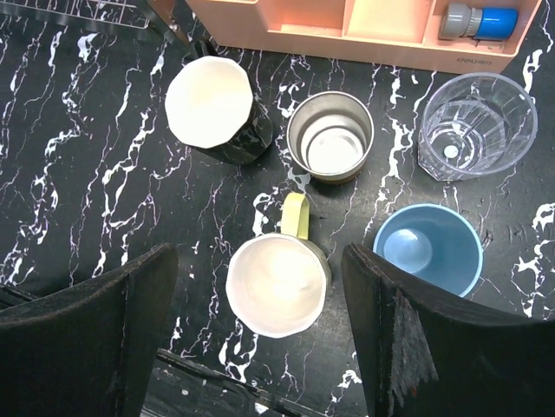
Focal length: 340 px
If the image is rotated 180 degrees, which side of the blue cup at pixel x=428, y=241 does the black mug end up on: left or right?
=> Right.
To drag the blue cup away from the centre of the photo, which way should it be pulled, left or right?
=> Right.
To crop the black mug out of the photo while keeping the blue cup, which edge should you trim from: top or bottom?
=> Top.
